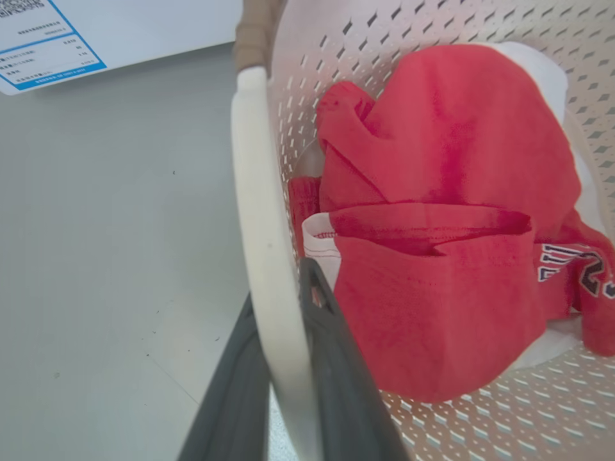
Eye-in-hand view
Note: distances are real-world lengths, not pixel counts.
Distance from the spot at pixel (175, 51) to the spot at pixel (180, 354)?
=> It comes to 22.3cm.
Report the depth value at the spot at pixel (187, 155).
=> The depth is 23.1cm.
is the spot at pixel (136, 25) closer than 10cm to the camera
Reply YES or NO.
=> NO
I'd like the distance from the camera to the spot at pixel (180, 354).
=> The camera is 22.1cm from the spot at pixel (180, 354).
